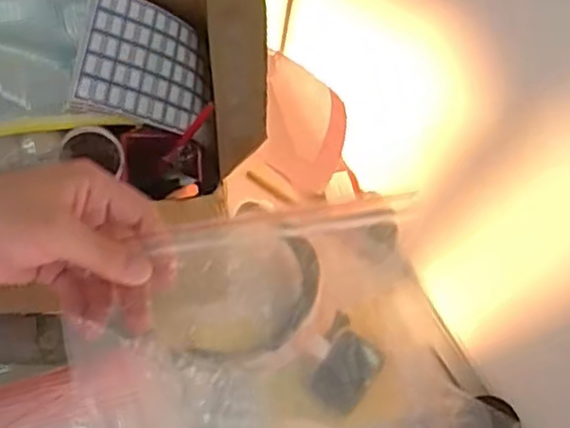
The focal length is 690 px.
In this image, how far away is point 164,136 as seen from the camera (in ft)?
2.14

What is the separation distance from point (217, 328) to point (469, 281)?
0.25 metres

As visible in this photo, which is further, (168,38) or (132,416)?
(168,38)

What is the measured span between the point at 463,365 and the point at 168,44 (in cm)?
42.3

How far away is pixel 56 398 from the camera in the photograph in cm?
58.0

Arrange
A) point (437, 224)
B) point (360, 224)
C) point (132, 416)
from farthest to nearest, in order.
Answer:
point (360, 224)
point (437, 224)
point (132, 416)

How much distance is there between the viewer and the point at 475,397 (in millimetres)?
682

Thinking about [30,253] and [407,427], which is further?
[407,427]

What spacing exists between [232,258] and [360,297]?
136mm

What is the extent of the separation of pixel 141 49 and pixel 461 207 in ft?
1.06

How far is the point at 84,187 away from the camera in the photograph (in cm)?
37.3

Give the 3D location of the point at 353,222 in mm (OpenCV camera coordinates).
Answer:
(69, 9, 734)

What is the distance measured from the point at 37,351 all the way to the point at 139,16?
0.34 meters

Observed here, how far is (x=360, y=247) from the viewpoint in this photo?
0.73 meters

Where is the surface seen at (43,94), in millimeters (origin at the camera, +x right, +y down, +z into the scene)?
(-237, -118, 651)

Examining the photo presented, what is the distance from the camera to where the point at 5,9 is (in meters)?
0.65

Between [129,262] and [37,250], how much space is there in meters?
0.05

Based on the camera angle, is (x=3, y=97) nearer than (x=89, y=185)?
No

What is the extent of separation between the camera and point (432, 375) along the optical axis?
27.29 inches

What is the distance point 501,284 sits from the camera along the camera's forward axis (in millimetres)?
622

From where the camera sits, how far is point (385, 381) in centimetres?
68.6

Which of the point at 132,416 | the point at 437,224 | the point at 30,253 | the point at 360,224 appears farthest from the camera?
the point at 360,224

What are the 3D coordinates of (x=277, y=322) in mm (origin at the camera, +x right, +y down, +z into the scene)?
(-8, 109, 698)
